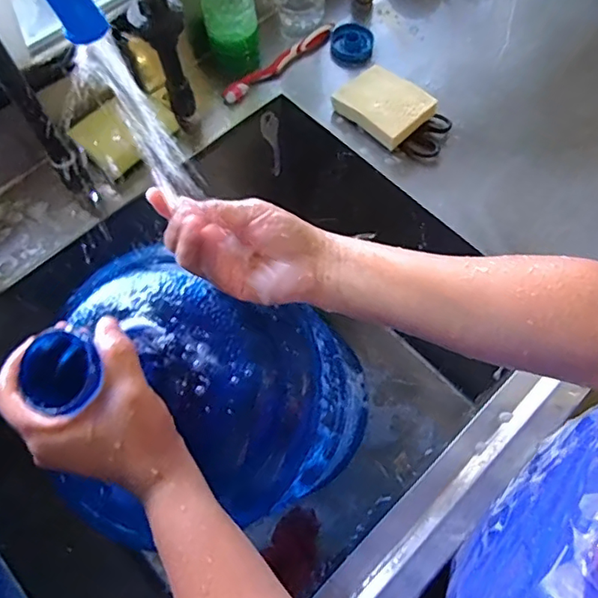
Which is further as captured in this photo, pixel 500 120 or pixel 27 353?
pixel 500 120

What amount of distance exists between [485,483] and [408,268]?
0.219m

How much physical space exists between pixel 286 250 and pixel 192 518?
0.188 meters

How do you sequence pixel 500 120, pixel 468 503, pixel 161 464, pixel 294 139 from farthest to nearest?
1. pixel 294 139
2. pixel 500 120
3. pixel 468 503
4. pixel 161 464

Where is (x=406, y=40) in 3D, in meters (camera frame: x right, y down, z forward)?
(0.146, -0.347, 0.704)

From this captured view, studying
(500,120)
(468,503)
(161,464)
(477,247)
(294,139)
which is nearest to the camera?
(161,464)

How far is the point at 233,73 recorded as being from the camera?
694 millimetres

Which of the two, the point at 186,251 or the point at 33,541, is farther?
the point at 33,541

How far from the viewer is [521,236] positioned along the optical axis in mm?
567

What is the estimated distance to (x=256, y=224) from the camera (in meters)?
0.375

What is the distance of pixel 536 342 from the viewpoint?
0.352 meters

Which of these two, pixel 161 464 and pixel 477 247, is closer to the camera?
pixel 161 464

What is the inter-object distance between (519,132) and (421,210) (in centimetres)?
15.9

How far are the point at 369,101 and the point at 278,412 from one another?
1.216ft

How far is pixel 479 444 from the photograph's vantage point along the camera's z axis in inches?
18.98

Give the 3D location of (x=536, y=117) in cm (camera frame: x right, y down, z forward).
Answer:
(28.7, -21.9, 62.8)

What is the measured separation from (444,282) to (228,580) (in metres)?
0.233

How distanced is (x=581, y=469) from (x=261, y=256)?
9.49 inches

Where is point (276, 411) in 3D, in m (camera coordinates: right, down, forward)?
(-0.018, 0.094, 0.448)

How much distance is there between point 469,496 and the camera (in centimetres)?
46.1

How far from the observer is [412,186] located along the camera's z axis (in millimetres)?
594

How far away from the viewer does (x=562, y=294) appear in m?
0.342

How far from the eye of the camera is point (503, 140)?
2.010 ft
